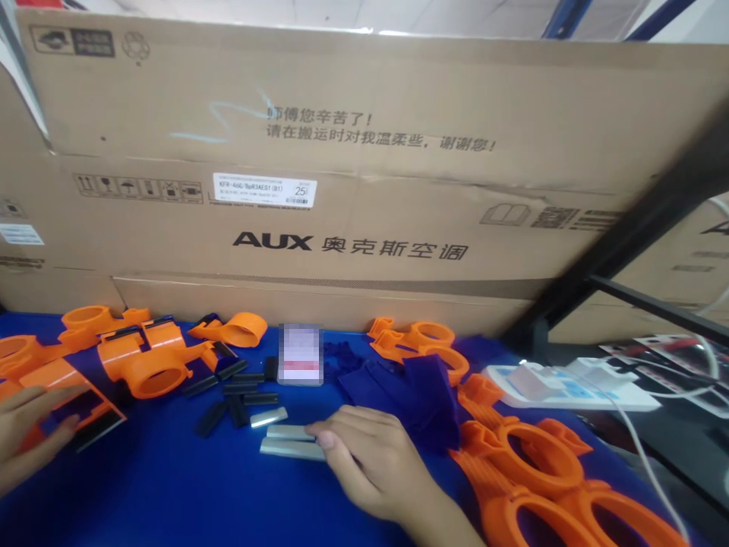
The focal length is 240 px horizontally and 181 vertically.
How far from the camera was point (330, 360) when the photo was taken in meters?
0.461

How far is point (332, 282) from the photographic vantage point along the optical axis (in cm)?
47.0

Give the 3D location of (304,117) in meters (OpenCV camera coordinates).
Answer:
(-0.073, -0.255, 0.285)

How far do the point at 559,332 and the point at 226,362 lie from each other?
0.647m

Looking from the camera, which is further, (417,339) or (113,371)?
(417,339)

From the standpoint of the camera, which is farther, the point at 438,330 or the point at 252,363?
the point at 438,330

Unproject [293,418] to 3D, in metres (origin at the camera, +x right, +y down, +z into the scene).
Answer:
(-0.103, 0.280, 0.347)

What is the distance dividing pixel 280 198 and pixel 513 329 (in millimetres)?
603

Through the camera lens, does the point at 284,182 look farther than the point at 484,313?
No

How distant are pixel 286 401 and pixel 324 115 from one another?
0.533 m

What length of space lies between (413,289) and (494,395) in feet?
0.775

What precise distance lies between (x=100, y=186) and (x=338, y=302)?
0.476m

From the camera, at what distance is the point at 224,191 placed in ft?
0.990

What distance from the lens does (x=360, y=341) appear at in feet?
1.716

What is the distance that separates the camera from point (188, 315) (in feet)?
1.448

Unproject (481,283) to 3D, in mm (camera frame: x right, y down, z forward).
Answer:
(201, 24, 536)

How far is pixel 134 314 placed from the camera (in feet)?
1.297

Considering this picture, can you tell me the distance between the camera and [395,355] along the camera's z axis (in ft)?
1.682

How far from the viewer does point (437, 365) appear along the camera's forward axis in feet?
1.402

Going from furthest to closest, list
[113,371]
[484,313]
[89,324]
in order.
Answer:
[484,313]
[89,324]
[113,371]

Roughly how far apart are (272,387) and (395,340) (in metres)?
0.253

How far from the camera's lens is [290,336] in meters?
0.444

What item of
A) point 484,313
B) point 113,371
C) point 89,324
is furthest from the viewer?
point 484,313
